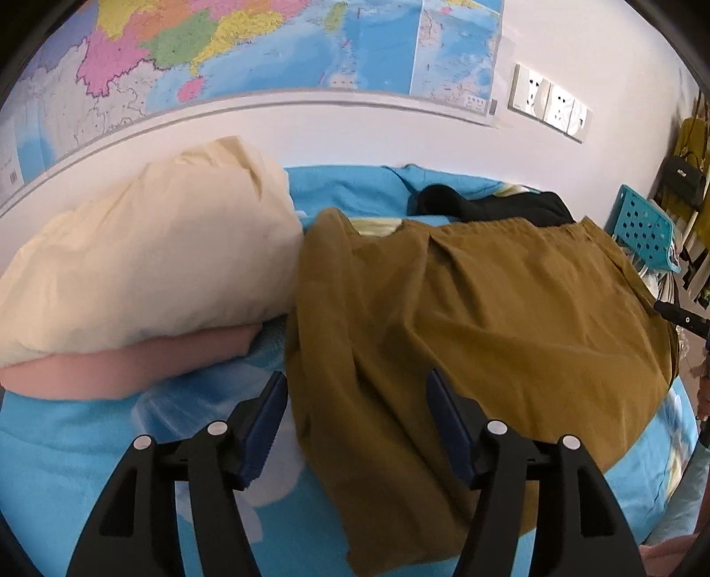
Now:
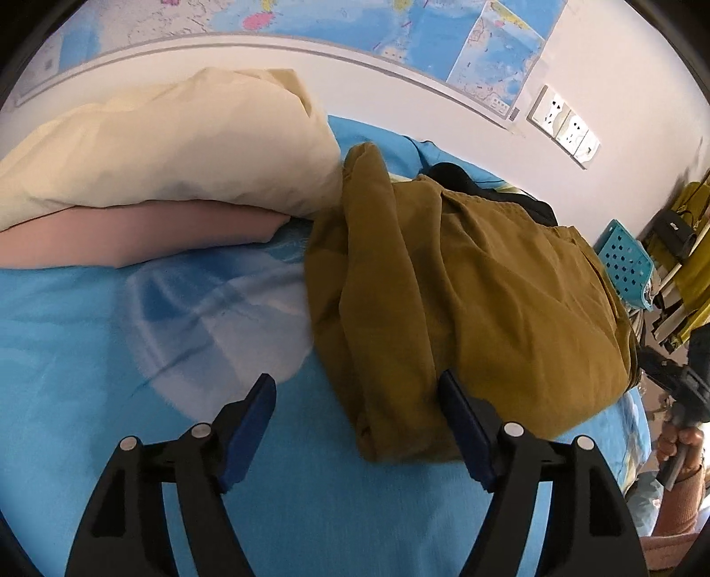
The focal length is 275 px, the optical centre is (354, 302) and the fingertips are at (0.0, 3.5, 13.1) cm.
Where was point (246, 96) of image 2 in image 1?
[189, 195]
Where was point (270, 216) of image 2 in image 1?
[239, 329]
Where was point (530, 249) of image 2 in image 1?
[540, 276]
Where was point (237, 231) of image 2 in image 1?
[213, 350]
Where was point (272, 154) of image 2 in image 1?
[223, 263]
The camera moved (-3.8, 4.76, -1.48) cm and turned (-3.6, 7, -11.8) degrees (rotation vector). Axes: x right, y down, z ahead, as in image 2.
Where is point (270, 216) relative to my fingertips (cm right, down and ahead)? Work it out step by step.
Match in image 1: (239, 329)
Lens distortion: small
Corrected for the turn = (239, 329) rotated by (3.6, -7, 11.8) degrees = (196, 284)
Shift in x = 196 - 270 = -74 px
Pixels from centre = 196 - 354 = -158 px
Depth = (focal length * move right - pixels from centre * move ahead) / shift = (275 * (-3.8) - (-158) * (-1.48)) / (-74) = (-1045 - 233.84) / (-74) = -1278.84 / (-74) = 17.3 cm
Right of the camera: about -5.6 cm
Down from the camera: about -5.8 cm
Offset = (right, down, depth) - fingertips = (-5.6, -5.8, 17.3) - (0.0, 3.5, 13.1) = (-5.6, -9.3, 4.2) cm
If I closed now, would that point be between the fingertips? no
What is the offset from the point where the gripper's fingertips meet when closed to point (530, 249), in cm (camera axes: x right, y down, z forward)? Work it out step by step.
Match in image 1: (540, 276)
Lens distortion: too large to triangulate
Estimated depth: about 21.5 cm
Right of the camera: about 16.4 cm
Down from the camera: about -5.0 cm
Offset = (right, down, depth) - fingertips = (16.4, -5.0, 21.5) - (0.0, 3.5, 13.1) = (16.4, -8.5, 8.4) cm
If I closed now, would that point be between the fingertips? no
